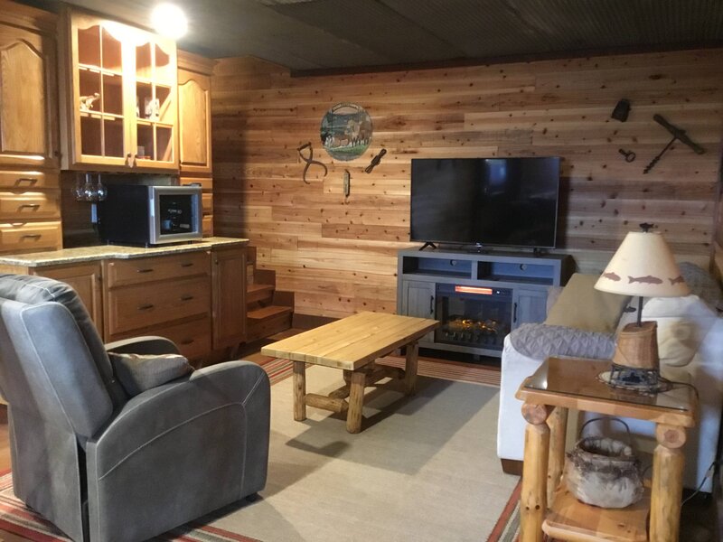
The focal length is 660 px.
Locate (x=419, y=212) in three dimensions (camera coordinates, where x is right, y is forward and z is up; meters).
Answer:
(0.47, 5.30, 0.47)

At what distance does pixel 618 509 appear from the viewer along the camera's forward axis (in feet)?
7.45

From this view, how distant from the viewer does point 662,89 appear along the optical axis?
4.64m

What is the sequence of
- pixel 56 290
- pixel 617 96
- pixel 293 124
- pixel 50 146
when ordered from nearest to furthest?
pixel 56 290
pixel 50 146
pixel 617 96
pixel 293 124

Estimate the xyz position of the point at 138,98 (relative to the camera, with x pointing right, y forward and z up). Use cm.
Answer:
(-157, 463, 122)

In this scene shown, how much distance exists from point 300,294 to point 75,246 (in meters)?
2.22

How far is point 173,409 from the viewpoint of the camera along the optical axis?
7.86ft

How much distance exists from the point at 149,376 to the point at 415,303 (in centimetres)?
309

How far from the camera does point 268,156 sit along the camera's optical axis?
20.1 ft

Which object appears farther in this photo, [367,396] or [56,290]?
[367,396]

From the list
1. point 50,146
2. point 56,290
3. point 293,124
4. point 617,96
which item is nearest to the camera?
point 56,290

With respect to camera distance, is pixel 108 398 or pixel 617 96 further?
pixel 617 96

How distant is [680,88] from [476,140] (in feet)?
4.89

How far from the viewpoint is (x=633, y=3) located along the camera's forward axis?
3.63m

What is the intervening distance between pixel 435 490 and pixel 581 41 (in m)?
3.25

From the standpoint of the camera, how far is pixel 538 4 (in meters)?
3.69

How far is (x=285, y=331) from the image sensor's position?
608 centimetres

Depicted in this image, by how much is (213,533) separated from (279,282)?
3836 mm

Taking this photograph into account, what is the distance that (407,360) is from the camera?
166 inches

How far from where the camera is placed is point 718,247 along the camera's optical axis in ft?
13.9

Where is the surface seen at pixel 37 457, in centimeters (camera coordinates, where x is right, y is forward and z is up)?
(-124, 251, -71)

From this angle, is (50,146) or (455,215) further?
(455,215)

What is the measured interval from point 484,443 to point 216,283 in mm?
2362
